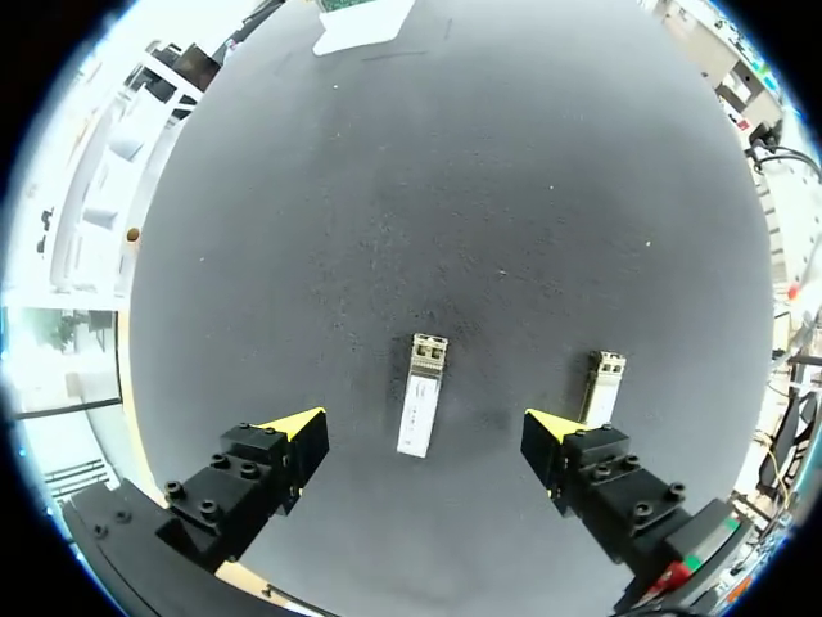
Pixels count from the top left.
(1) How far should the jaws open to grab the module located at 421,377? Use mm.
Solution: It's about 15 mm across.
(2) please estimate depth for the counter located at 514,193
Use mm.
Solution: Somewhere near 120 mm.
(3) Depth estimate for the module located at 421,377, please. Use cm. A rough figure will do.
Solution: The camera is 12 cm from the module located at 421,377.
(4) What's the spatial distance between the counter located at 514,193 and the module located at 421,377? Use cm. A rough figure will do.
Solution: Just about 10 cm.
